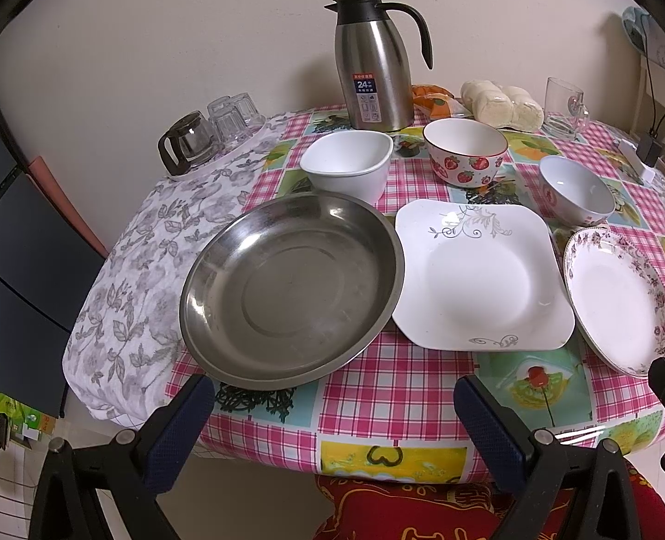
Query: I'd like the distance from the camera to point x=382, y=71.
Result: 38.1 centimeters
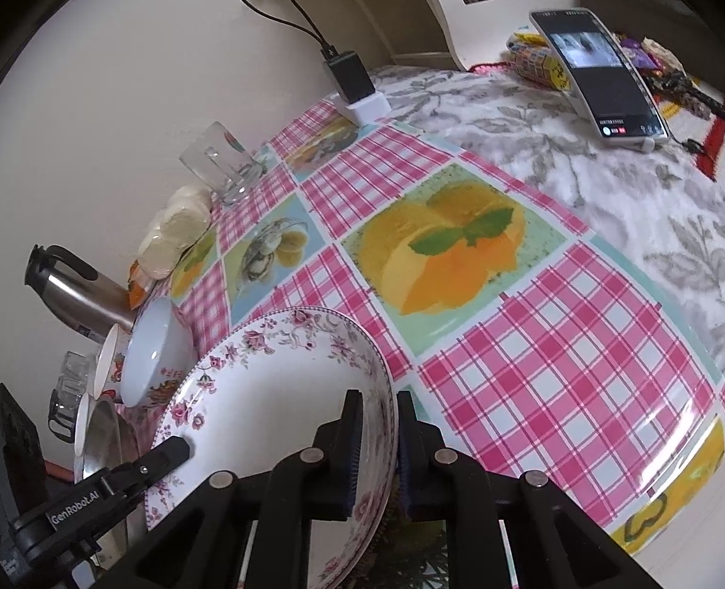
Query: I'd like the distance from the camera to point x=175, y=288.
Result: 36.9 centimeters
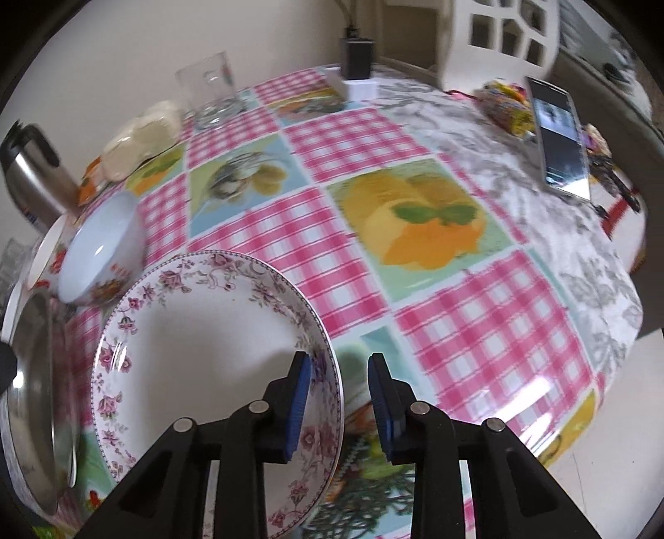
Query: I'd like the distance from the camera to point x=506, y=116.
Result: 24.4 centimeters
